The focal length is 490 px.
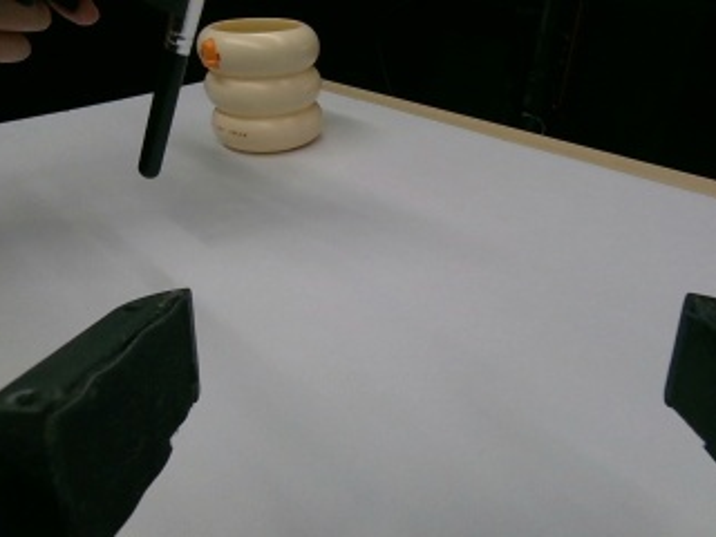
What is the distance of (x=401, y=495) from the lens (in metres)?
0.18

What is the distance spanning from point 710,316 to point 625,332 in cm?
18.7

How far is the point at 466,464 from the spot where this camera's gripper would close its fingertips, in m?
0.11

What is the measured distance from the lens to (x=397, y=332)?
9.79 inches

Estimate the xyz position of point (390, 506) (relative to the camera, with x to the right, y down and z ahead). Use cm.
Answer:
(1.2, 8.6, 17.4)

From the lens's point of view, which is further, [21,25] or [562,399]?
[21,25]

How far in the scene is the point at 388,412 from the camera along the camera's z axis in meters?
0.21

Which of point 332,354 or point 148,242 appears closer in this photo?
point 332,354

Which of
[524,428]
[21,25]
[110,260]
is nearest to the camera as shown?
[524,428]

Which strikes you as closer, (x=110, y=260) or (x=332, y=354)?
(x=332, y=354)

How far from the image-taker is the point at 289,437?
0.20 metres

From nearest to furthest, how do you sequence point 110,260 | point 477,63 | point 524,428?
1. point 524,428
2. point 110,260
3. point 477,63

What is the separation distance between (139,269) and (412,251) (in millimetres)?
168

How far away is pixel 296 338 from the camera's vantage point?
0.810ft

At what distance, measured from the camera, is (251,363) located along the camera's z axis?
0.23m

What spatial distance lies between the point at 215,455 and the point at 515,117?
6.101 ft

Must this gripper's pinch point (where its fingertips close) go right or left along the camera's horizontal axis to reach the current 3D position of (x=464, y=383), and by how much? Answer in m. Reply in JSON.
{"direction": "right", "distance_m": 0.034}

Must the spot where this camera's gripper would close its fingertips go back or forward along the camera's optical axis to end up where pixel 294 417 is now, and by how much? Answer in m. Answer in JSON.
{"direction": "forward", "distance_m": 0.096}

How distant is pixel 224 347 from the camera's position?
24.3 centimetres

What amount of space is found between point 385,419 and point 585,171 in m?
0.31

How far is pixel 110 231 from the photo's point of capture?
338 mm

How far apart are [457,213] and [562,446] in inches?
7.58

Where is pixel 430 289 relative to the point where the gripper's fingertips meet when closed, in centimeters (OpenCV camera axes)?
(2.7, 0.6, 16.5)

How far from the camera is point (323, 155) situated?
1.443 ft

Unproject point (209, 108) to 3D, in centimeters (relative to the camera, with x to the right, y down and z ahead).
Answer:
(-16.7, -18.0, 55.4)

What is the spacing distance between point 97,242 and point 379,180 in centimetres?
20.8

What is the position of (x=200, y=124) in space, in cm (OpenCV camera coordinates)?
(-16.2, -14.9, 50.9)
